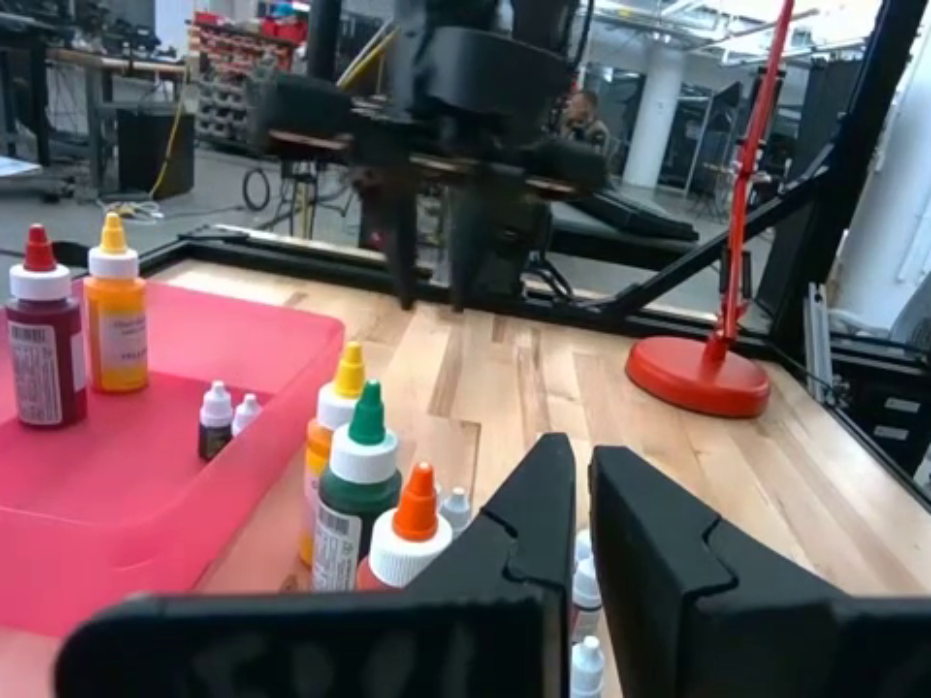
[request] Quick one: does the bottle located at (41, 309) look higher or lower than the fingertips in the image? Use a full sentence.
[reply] In the image, the bottle located at (41, 309) appears higher than the fingertips.
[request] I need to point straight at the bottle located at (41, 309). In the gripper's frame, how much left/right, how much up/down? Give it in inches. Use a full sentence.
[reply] The alignment correction needed for the bottle located at (41, 309) in gripper coordinates is 11.8 inches left and 1.8 inches down.
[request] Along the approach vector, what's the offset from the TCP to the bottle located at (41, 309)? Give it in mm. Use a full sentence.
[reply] Moving straight along its axis, the tool tip reaches the level of the bottle located at (41, 309) after 255 millimeters.
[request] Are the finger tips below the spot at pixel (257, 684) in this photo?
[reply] No.
